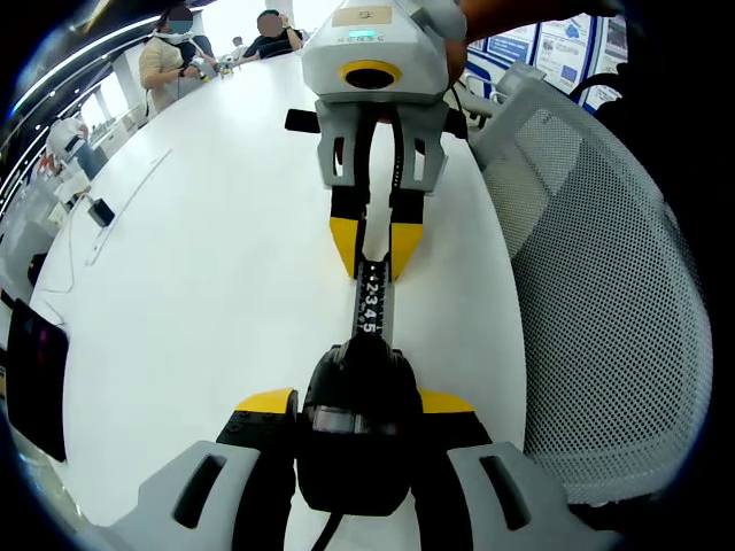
Question: Depth reading at the black tape measure case at x=357, y=414?
1. 7.1cm
2. 4.7cm
Answer: 1.

Question: Which is nearer to us in this shot, the surface at x=484, y=247 or the surface at x=450, y=364?
1. the surface at x=484, y=247
2. the surface at x=450, y=364
Answer: 2.

Question: Camera distance of the surface at x=285, y=88?
1. 134.2cm
2. 47.7cm
3. 80.0cm
Answer: 2.

Question: I'd like the distance from the camera to the surface at x=450, y=325.
1. 5.0cm
2. 34.1cm
3. 9.4cm
4. 17.9cm
Answer: 4.

Question: Estimate the distance from the camera to the surface at x=517, y=343.
1. 7.9cm
2. 16.9cm
Answer: 2.

Question: If I'm looking through this camera, how far away is the surface at x=246, y=162?
1. 29.3cm
2. 63.5cm
3. 13.5cm
4. 137.7cm
Answer: 1.

Question: Check: the surface at x=247, y=295 nearer than 10cm to camera?
1. Yes
2. No
Answer: 2.

